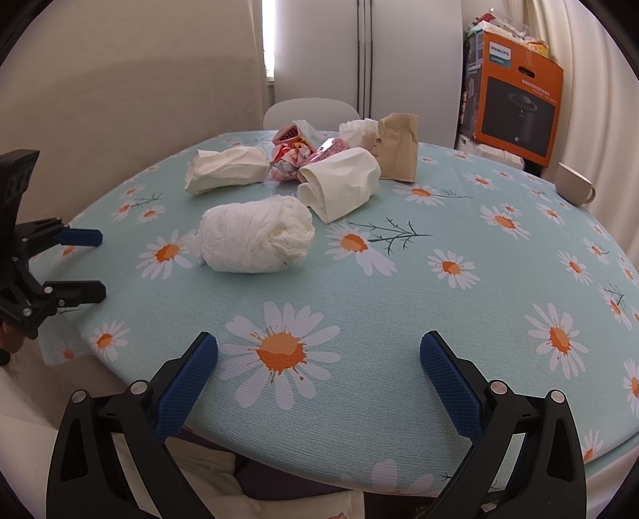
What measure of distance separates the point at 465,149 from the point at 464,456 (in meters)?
1.254

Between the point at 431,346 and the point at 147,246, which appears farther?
the point at 147,246

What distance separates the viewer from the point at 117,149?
0.335m

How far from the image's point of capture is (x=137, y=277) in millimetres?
155

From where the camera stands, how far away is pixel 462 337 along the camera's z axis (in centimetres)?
11.7

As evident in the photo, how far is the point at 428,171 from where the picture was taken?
1.077 ft

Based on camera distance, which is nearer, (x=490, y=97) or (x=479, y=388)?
(x=479, y=388)

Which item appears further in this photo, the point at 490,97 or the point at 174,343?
the point at 490,97

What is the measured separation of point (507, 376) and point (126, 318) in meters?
0.230

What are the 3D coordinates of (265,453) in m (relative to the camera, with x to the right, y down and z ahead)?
(-0.021, 0.077, 0.075)

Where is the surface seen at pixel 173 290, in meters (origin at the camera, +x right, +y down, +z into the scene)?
(-0.098, 0.020, 0.146)

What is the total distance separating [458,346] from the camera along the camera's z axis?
0.371ft

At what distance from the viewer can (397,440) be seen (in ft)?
0.258

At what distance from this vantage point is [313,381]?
0.337ft

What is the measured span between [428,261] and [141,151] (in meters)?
0.564

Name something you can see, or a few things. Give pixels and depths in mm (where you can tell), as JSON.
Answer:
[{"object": "crushed white paper cup", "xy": [226, 168], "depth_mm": 243}, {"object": "folded cream cup", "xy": [341, 183], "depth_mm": 194}, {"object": "brown paper bag", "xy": [397, 145], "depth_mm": 260}, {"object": "daisy-print cloth", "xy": [401, 279], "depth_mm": 153}, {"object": "beige mug", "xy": [574, 184]}, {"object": "white chair", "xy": [310, 111], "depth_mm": 889}]

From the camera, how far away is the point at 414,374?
0.103 m

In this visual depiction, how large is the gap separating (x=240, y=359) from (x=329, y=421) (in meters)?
0.052
